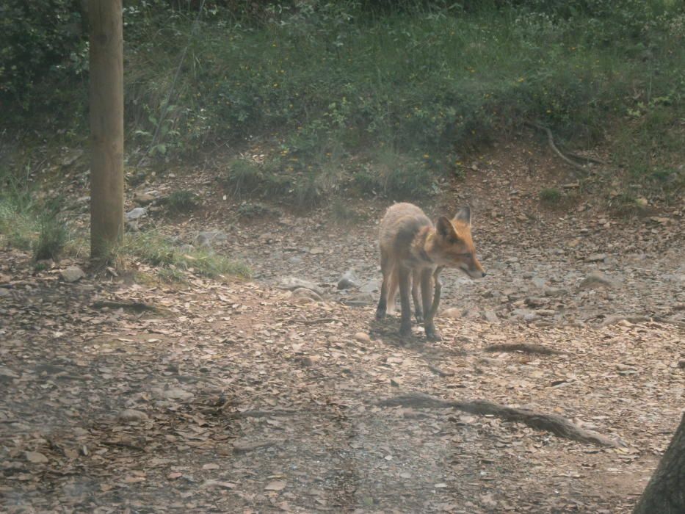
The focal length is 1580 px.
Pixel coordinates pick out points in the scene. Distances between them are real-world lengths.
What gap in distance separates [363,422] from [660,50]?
1733cm

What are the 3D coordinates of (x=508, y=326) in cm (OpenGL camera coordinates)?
(153, -64, -1456)

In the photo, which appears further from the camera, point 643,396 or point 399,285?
point 399,285

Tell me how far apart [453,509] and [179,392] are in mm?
2618

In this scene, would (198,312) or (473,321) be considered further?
(473,321)

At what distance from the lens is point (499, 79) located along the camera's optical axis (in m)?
23.9

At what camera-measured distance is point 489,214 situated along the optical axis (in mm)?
21031

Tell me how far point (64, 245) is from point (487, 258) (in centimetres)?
731

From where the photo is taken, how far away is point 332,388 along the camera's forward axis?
9.84 metres

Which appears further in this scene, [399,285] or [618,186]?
[618,186]

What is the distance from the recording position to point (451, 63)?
24.6 meters

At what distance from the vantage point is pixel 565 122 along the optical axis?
23.1 metres

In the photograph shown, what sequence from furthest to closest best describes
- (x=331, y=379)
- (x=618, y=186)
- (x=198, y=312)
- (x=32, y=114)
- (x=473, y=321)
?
(x=32, y=114) → (x=618, y=186) → (x=473, y=321) → (x=198, y=312) → (x=331, y=379)

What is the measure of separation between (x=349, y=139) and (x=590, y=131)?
3.50 m

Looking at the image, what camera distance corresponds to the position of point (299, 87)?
78.9 ft

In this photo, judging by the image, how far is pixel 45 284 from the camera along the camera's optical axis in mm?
11859

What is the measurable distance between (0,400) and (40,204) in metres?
10.7

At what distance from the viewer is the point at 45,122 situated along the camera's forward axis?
24859 mm

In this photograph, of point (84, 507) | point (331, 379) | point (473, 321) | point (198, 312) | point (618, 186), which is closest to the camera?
point (84, 507)

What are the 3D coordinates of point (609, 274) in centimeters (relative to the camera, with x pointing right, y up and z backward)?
(298, -19, -1766)

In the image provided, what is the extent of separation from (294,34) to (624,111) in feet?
19.2

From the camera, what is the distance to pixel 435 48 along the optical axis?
25156 mm

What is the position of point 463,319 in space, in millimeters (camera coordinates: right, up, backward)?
(1161, -594, -15117)
